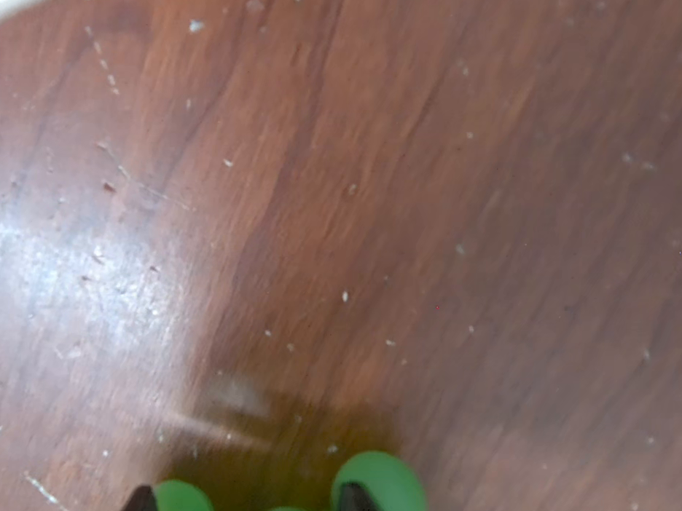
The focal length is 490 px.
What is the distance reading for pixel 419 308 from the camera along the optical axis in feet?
0.340

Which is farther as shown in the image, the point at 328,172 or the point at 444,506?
the point at 444,506

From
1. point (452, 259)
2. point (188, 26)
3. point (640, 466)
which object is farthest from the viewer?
point (640, 466)

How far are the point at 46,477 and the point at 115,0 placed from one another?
0.345ft

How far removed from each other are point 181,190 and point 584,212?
7.5 centimetres

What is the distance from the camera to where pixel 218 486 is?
11.7 cm

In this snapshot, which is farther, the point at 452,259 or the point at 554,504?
the point at 554,504

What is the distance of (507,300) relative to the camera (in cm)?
10.5

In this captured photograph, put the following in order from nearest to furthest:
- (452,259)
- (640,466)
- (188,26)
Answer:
(188,26)
(452,259)
(640,466)

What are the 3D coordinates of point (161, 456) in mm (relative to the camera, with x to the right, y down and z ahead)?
(-43, 45, 112)

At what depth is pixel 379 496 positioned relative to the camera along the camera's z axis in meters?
0.108

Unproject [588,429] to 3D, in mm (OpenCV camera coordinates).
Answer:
(51, 34, 118)

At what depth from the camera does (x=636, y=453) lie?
0.121 m

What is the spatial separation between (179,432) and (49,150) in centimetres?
6.5

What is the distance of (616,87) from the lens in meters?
0.092

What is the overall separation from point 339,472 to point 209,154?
0.073 m

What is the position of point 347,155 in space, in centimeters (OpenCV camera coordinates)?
(0.0, -1.7, 9.1)

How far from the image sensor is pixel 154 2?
78mm

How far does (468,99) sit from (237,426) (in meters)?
0.080

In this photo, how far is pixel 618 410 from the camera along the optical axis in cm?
11.7

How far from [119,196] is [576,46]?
0.084 m

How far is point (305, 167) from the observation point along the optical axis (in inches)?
3.58

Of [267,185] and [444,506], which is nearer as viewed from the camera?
[267,185]
